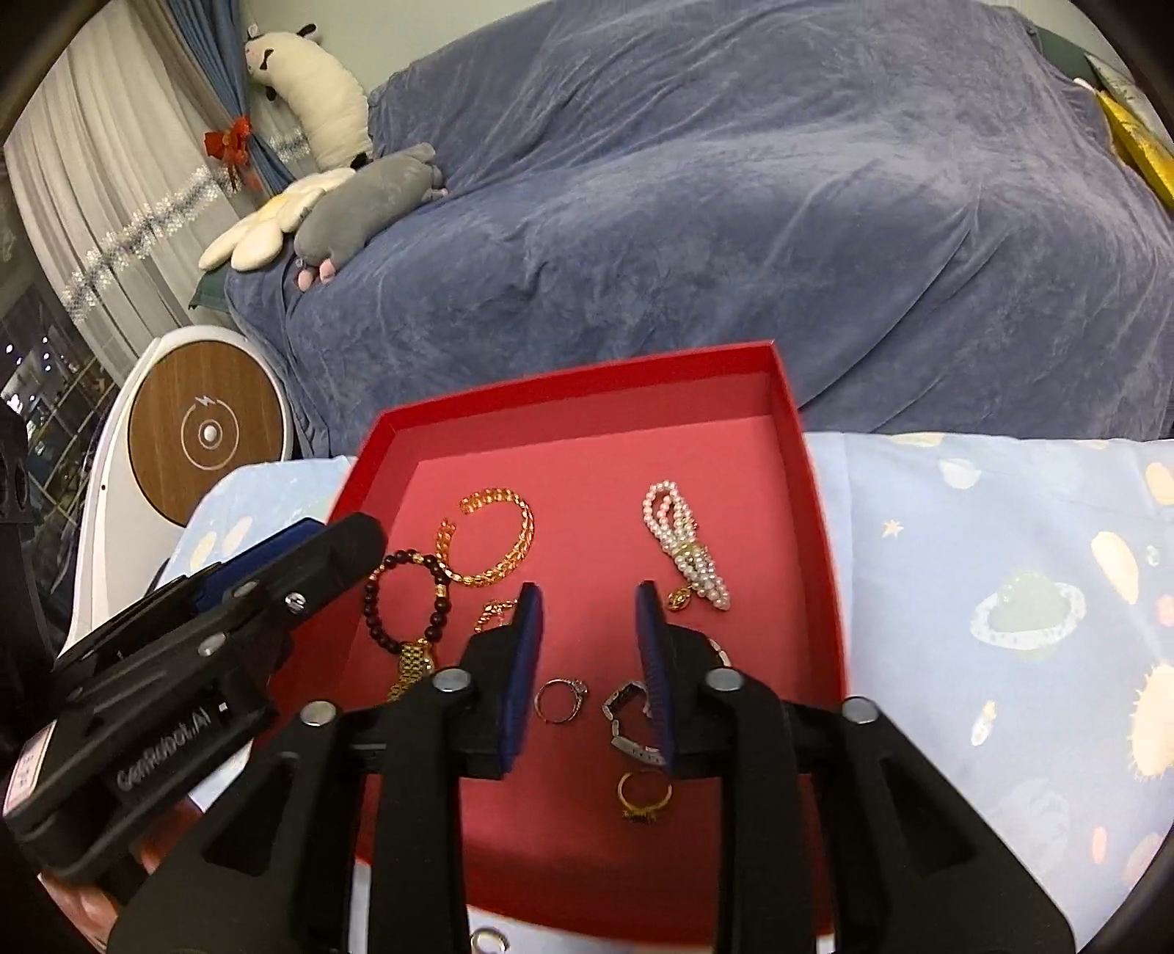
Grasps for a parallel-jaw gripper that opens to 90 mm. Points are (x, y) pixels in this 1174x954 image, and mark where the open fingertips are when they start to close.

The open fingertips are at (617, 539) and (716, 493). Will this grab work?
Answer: Yes

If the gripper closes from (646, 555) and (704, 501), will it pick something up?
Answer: Yes

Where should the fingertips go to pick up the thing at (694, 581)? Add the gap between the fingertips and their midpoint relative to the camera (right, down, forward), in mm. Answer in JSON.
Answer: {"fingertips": [[638, 576], [707, 484]], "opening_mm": 58, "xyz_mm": [40, 24, 207]}

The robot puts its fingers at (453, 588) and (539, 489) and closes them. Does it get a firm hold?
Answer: Yes

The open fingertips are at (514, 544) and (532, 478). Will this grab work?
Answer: No

